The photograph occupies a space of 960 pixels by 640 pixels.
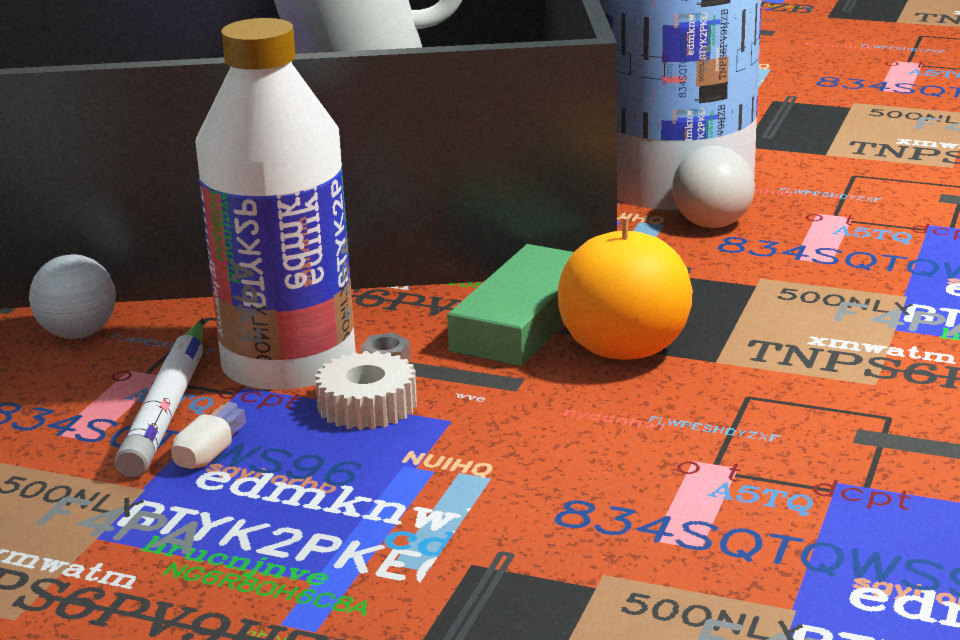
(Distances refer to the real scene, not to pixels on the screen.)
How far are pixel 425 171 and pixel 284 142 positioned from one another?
0.12m

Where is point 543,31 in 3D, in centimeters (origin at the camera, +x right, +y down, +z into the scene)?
(4.1, -18.5, 111.3)

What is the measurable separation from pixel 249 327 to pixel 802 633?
28.6cm

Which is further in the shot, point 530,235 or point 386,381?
point 530,235

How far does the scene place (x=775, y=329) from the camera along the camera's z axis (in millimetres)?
810

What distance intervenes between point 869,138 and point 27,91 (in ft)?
1.61

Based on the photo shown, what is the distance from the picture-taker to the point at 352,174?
2.747 ft

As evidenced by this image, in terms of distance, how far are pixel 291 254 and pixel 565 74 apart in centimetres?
16.7

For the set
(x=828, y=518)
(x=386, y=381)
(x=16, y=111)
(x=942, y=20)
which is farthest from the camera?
(x=942, y=20)

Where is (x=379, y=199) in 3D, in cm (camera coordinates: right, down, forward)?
(-4.9, -5.9, 84.4)

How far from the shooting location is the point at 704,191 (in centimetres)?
89.1

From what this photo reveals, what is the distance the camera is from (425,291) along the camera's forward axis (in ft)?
2.82

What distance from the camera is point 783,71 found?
113.7 cm

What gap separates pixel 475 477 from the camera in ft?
2.31

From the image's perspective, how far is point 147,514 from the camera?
687 millimetres

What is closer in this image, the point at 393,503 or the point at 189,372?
the point at 393,503

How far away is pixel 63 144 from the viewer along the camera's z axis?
0.82m

